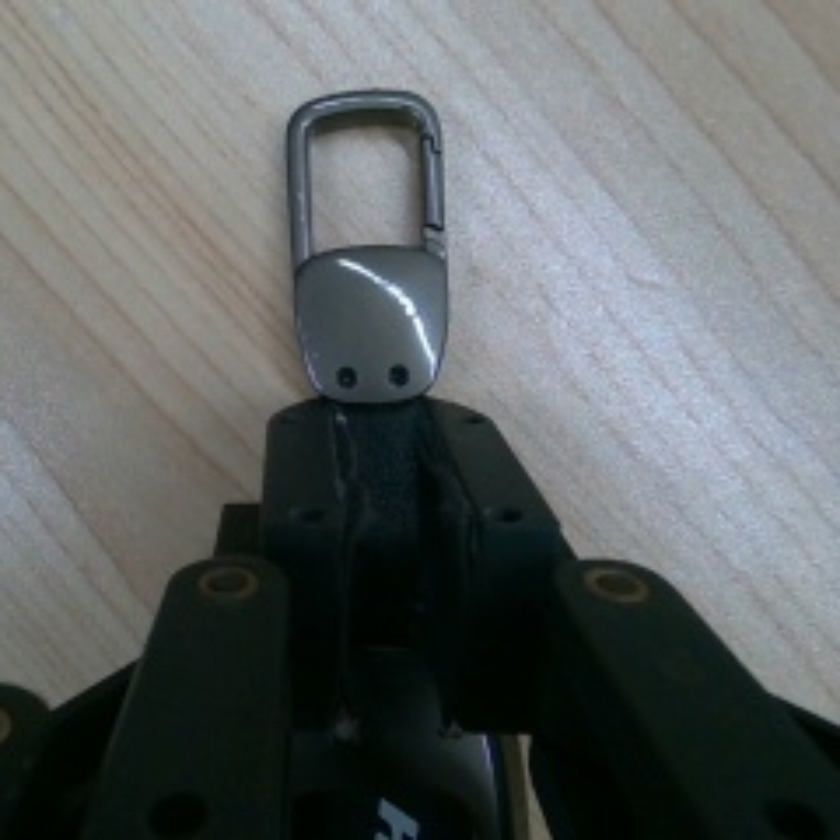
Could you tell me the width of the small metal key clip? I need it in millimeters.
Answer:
roughly 19 mm
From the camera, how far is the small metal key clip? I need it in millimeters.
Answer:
The camera is 85 mm from the small metal key clip.
